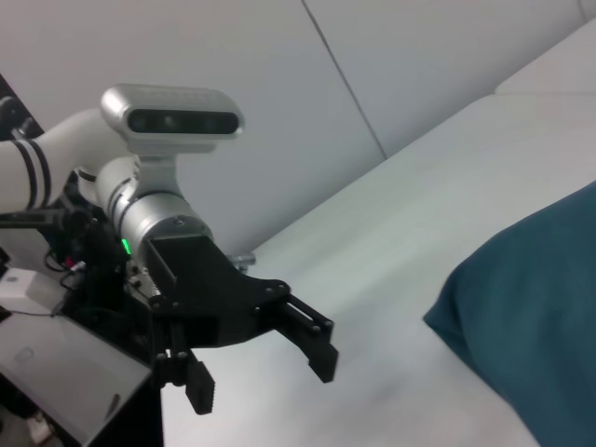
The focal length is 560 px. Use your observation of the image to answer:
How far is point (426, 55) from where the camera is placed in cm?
90.0

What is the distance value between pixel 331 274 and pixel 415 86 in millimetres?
412

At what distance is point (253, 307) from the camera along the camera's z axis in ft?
1.152

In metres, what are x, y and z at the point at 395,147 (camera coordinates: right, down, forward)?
(0.153, -0.130, 0.938)

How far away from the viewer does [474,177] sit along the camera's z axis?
655 millimetres

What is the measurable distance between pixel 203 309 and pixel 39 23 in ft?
2.009

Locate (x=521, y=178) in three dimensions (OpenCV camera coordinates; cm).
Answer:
(22.6, -4.9, 59.0)

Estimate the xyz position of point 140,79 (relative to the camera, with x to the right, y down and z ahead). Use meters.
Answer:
(-0.234, -0.210, 0.815)

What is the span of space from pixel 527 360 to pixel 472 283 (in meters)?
0.079

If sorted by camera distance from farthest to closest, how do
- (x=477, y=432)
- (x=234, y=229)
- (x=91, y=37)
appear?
(x=234, y=229), (x=91, y=37), (x=477, y=432)

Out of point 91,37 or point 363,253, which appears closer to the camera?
point 363,253

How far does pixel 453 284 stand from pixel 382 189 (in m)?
0.367

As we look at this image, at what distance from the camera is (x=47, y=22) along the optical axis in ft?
2.521

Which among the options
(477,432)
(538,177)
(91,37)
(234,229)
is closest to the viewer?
(477,432)

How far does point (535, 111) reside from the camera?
71.7 centimetres

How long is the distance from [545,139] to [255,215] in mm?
456

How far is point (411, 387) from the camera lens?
414mm

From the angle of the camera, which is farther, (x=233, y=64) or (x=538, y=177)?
(x=233, y=64)

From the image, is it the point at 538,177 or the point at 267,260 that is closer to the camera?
the point at 538,177

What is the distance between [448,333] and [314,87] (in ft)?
1.785

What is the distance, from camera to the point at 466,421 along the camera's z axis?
36.0cm

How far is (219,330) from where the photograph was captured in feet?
1.125

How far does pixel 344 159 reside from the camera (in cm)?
92.5
